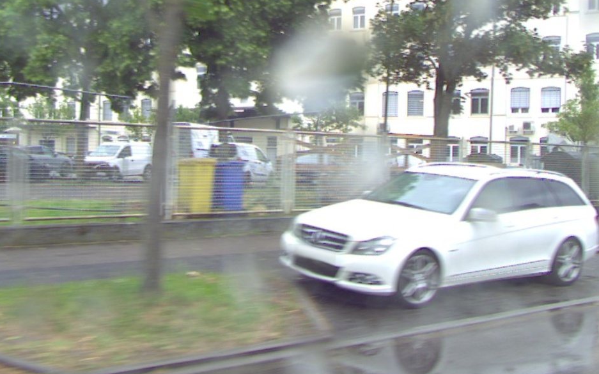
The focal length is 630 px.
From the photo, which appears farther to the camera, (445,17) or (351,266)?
(445,17)

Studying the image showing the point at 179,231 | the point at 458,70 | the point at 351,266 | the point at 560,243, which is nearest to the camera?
the point at 351,266

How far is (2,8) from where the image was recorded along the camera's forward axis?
64.4 feet

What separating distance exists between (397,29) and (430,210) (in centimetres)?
1150

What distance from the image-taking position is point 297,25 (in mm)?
19074

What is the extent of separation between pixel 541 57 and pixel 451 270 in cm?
1230

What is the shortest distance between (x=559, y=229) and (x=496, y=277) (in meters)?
0.97

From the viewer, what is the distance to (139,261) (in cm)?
577

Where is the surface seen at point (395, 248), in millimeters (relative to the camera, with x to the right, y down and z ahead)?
(966, 604, 6765)

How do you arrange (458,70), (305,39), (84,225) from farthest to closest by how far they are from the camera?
(305,39) → (458,70) → (84,225)

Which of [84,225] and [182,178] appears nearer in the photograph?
[84,225]

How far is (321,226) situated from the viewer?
7.09 metres

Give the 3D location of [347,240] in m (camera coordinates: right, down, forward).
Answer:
(0.48, 0.54, 6.83)

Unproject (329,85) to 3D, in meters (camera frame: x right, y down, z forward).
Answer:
(0.93, -3.19, 20.89)

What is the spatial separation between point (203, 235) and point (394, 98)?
153 feet

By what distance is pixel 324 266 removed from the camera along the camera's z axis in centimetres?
703

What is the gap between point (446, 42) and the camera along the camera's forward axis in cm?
1874

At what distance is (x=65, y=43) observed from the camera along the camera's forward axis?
19.9 metres

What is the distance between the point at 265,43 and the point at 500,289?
12.5m

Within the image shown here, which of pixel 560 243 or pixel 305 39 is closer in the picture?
pixel 560 243

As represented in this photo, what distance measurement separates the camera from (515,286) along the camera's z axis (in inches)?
309

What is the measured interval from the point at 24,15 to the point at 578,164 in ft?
58.0

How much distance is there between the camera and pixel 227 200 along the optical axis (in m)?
11.5
